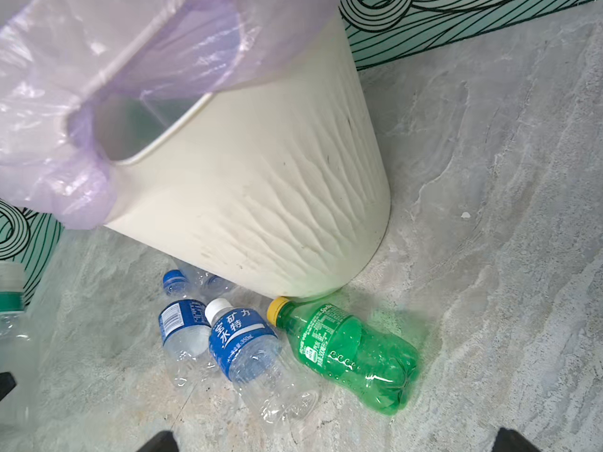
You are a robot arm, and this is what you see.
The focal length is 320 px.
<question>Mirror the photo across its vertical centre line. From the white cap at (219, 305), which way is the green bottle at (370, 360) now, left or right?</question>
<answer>Left.</answer>
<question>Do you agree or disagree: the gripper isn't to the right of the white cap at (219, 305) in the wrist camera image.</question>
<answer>Disagree.</answer>
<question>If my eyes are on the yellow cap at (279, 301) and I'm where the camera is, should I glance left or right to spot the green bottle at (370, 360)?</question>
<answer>Right.</answer>
